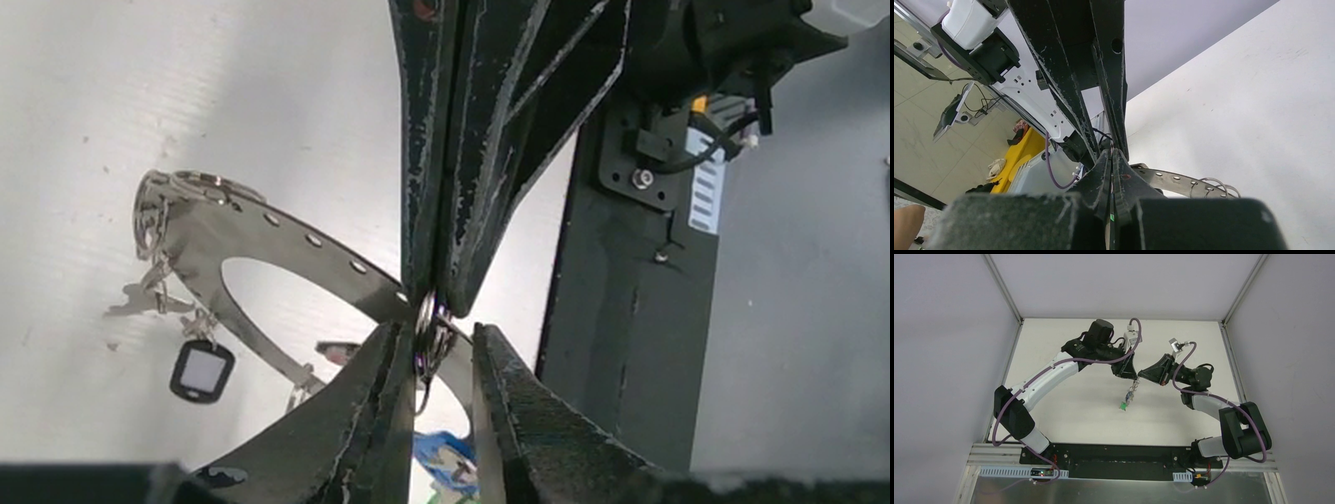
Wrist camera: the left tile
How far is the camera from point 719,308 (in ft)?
1.686

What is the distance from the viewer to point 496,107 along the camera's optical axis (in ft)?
0.420

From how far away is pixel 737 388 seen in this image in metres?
0.513

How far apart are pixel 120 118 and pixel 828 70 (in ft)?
1.798

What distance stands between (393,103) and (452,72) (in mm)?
300

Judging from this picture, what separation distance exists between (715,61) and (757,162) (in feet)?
0.491

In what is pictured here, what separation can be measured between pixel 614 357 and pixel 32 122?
354 millimetres

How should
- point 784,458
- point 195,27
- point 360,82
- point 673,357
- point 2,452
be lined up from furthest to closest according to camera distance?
point 784,458
point 673,357
point 360,82
point 195,27
point 2,452

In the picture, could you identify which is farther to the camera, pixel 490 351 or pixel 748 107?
pixel 748 107

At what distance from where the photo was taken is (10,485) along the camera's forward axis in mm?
33

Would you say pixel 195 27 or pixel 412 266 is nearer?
pixel 412 266

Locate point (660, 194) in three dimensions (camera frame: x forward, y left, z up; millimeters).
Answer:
(497, -148, 40)

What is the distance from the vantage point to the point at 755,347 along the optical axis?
526mm

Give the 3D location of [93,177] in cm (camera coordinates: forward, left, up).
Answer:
(34.9, 17.0, 3.6)

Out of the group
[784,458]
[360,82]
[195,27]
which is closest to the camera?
[195,27]

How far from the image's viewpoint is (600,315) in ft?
1.532

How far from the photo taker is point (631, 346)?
47.5cm

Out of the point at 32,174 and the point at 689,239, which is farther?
the point at 689,239

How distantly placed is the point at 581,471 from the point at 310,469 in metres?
0.028

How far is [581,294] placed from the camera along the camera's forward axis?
0.463 meters

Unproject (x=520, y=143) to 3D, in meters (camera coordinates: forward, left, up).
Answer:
(0.157, -0.016, 0.023)

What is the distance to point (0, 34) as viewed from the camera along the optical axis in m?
0.340

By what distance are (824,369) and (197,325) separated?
0.463 metres
